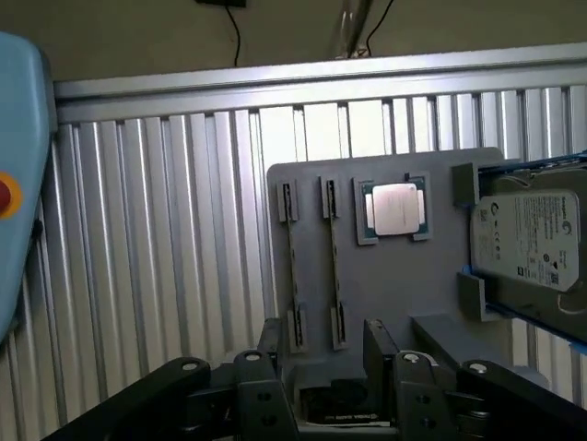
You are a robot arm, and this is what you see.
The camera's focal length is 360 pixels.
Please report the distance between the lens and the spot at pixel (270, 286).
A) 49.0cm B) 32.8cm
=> B
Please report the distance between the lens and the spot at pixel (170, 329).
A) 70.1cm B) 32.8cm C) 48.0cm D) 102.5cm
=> B
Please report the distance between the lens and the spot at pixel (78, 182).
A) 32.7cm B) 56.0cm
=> A
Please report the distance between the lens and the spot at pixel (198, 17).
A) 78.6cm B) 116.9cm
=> B
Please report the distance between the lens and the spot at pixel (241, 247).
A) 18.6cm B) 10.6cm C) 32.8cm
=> C
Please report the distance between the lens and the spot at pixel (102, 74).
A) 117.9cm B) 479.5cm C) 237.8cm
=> A
